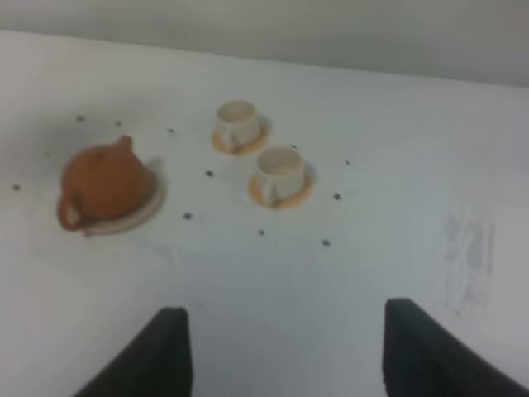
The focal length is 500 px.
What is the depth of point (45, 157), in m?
0.66
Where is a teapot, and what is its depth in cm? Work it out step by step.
Location: (103, 184)
Endpoints: (58, 203), (144, 165)
Size in the image = √((144 − 58)² + (203 − 165)²) = 94 px
Physical size ≈ 10.1 cm
Distance = focal length × physical size ÷ size in the image = 500 × 10.1 ÷ 94 = 53.7 cm
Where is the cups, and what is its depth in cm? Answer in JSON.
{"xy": [281, 169], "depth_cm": 58.0}
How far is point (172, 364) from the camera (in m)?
0.10
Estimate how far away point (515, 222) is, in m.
0.54
